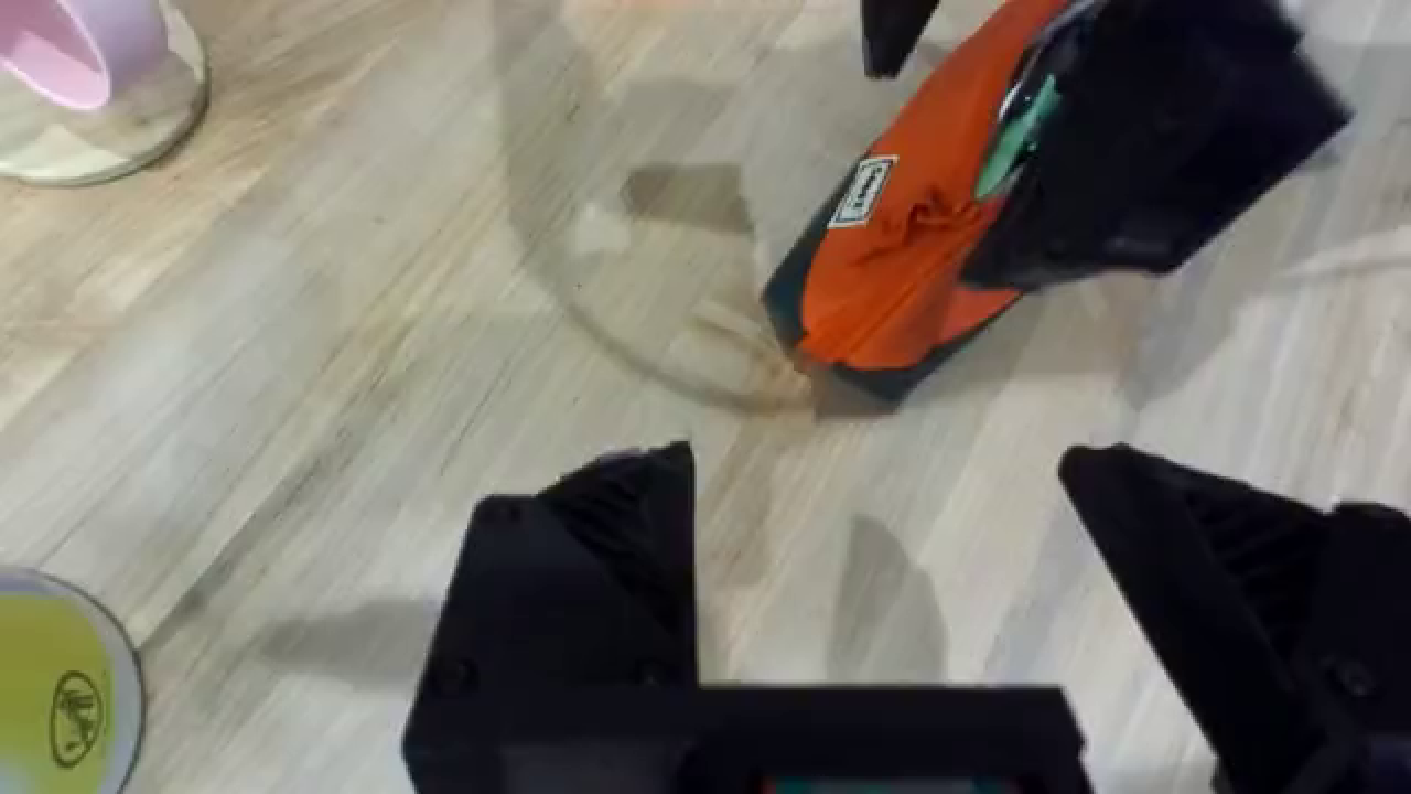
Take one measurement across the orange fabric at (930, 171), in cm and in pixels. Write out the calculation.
Actual size ≈ 12.9 cm
Opposite edges: (899, 367), (949, 56)
Apparent size = √((949 - 899)² + (367 - 56)²) = 315 px
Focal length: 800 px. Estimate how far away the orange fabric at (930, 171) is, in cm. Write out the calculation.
Depth = focal length · actual size / apparent size = 800 · 12.9 / 315 = 32.8 cm
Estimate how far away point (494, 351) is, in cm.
33.4
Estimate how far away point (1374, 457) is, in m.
0.40
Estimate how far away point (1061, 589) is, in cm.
34.7
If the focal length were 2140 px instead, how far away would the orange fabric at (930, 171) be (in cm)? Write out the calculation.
Depth = focal length · actual size / apparent size = 2140 · 12.9 / 315 = 87.6 cm
